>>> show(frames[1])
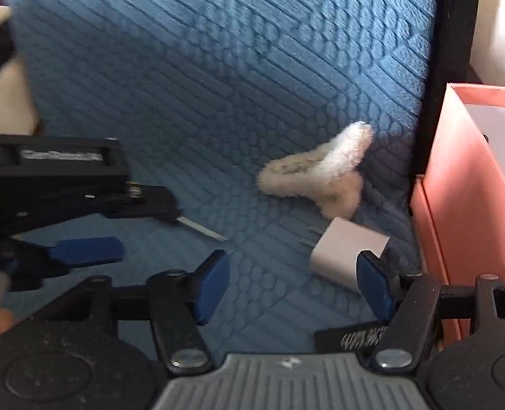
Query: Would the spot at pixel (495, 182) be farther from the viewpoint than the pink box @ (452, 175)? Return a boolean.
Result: False
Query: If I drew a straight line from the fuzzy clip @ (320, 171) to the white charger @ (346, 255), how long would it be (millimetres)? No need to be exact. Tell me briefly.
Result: It comes to 61 millimetres.
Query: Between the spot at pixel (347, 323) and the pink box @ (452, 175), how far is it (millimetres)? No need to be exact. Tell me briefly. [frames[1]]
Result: That's roughly 118 millimetres.
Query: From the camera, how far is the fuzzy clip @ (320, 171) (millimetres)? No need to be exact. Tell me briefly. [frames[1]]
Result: About 240 millimetres.
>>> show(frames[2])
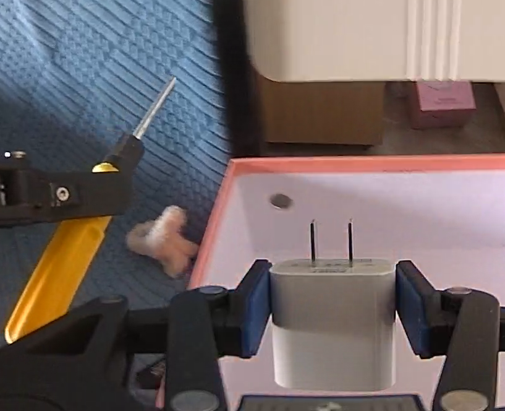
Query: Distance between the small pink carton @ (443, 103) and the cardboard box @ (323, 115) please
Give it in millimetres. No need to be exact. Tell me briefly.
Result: roughly 341 millimetres
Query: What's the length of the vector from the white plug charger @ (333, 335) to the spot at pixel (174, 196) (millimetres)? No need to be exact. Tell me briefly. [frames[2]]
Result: 380 millimetres
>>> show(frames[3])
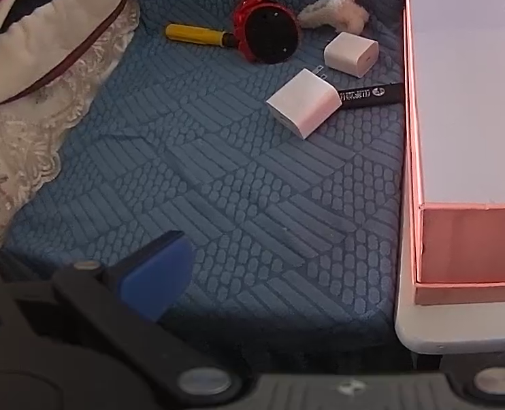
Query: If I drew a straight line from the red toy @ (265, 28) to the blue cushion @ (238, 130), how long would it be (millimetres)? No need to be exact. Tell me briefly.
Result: About 122 millimetres.
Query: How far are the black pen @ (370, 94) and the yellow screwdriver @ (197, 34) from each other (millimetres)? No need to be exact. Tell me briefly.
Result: roughly 246 millimetres
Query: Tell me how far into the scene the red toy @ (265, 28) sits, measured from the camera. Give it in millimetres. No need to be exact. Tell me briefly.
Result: Looks like 525 millimetres.
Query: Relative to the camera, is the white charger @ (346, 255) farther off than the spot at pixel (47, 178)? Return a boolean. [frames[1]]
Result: True
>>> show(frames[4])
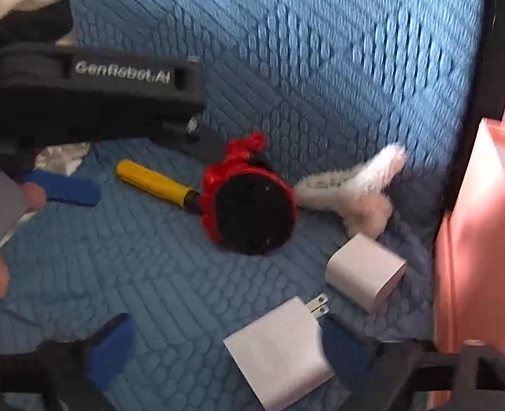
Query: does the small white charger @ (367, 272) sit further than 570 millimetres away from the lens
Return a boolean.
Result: False
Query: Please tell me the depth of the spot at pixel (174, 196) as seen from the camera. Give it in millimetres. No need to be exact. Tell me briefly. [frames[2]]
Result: Approximately 482 millimetres.
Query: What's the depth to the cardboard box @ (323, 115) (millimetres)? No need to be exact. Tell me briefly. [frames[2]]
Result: Depth: 1091 millimetres.
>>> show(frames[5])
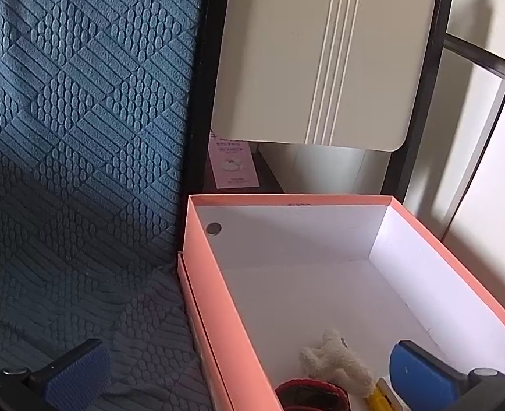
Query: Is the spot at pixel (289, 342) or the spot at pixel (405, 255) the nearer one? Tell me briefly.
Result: The spot at pixel (289, 342) sits closer.
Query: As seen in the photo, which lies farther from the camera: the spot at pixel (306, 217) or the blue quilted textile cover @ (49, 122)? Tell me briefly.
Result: The spot at pixel (306, 217) is the more distant one.
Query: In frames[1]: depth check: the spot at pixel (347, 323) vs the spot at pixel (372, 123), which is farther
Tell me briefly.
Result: The spot at pixel (372, 123), I'd say.
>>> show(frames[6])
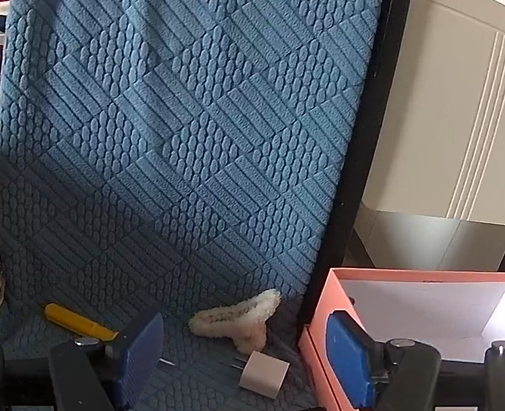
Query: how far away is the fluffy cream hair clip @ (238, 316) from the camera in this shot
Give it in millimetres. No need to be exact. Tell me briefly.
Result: Roughly 511 millimetres from the viewpoint.
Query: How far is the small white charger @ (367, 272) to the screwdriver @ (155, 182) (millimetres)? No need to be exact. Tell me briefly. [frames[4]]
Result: Roughly 204 millimetres.
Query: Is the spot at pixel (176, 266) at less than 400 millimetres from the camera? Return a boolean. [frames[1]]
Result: True
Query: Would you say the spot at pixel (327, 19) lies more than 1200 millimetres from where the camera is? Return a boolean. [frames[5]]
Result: False
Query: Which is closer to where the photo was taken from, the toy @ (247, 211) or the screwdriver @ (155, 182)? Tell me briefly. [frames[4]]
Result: The closer one is the toy.
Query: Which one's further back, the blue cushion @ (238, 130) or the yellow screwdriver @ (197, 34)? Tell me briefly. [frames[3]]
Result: I'd go with the yellow screwdriver.
